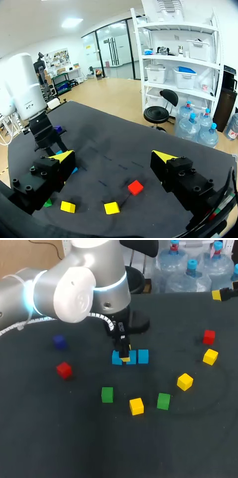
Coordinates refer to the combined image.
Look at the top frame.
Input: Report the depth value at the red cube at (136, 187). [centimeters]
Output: Estimated at 22.7 centimeters.
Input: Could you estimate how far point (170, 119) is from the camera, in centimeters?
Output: About 150.6 centimeters from the camera.
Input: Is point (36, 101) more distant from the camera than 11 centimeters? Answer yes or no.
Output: yes
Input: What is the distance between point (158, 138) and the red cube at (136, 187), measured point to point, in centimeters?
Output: Just about 22.0 centimeters.
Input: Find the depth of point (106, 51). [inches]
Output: Depth: 128.7 inches.
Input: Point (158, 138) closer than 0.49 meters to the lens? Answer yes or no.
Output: yes
